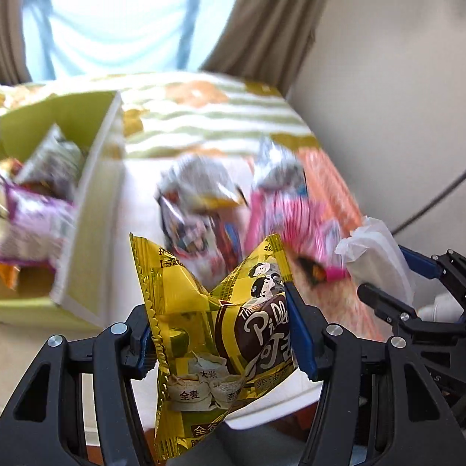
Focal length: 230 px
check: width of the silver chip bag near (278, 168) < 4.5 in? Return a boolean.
true

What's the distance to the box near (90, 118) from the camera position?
10.8 in

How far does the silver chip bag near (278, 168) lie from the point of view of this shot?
12.4 in

